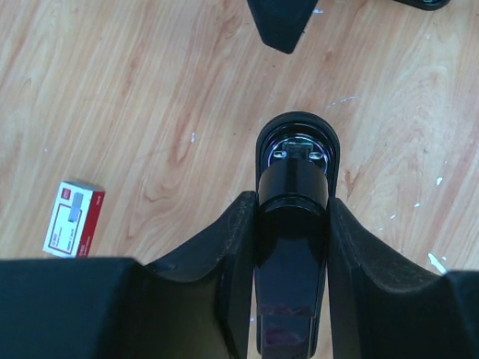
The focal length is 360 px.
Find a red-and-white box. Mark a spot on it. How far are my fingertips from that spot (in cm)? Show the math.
Where the fingertips would meet: at (292, 203), depth ~ 14.9 cm
Red-and-white box: at (78, 202), depth ~ 33.3 cm
Forward = object depth - fingertip depth = 33.3 - 14.9 = 18.4 cm
Right of the fingertips ~ -20.0 cm
Down from the fingertips ~ 2.2 cm
Distance = sqrt(forward**2 + right**2 + down**2) = sqrt(18.4**2 + (-20.0)**2 + 2.2**2) = 27.3 cm
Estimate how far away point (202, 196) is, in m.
0.326
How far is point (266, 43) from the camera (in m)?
0.129
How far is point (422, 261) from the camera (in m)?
0.284
